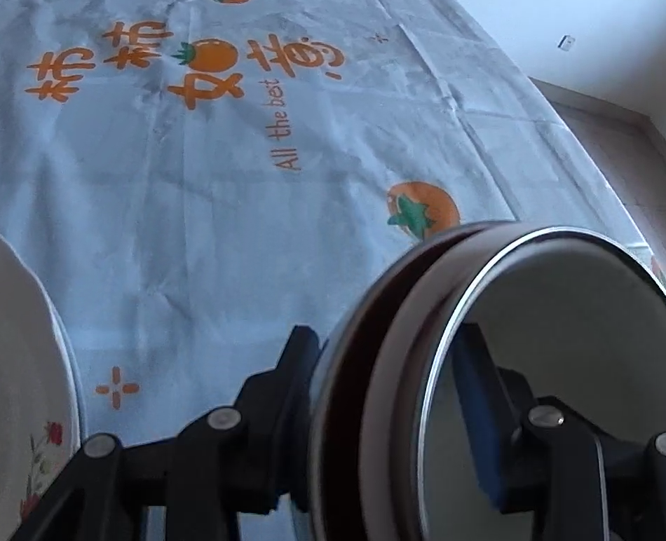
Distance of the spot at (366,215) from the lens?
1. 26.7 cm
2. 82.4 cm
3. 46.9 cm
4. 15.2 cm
1.
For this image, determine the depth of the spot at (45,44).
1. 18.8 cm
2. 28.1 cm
2.
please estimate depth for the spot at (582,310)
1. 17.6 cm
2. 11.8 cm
2.
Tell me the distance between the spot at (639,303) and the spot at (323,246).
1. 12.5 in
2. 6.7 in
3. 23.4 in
2.
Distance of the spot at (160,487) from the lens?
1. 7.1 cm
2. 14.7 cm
1.
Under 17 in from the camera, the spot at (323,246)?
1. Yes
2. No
1.
